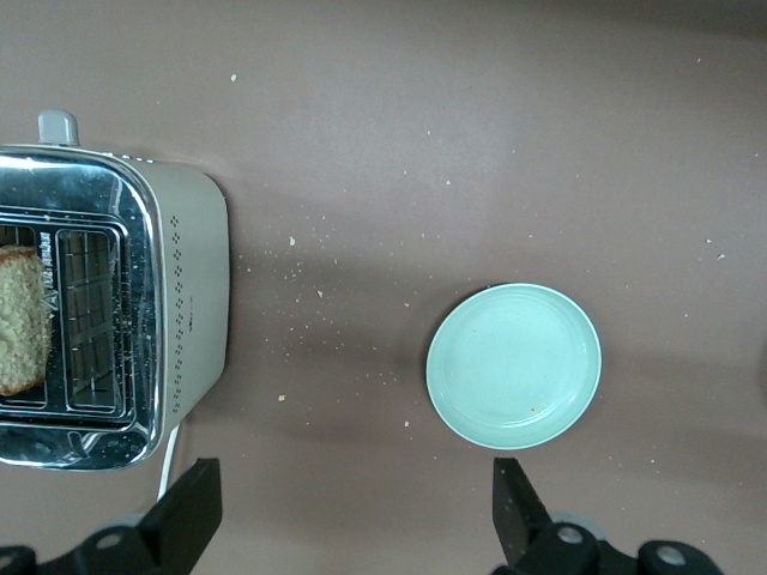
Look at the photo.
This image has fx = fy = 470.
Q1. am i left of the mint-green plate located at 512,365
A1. Yes.

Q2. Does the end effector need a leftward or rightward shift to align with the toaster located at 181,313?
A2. left

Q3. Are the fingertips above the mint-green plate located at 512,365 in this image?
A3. No.

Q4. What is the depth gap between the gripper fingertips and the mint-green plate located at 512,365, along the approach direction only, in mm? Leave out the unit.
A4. 372

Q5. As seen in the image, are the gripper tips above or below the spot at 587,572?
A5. Above.

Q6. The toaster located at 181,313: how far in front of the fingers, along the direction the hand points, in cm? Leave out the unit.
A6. 21.7

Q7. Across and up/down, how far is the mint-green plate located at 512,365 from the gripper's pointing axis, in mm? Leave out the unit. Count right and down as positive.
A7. (155, 56)

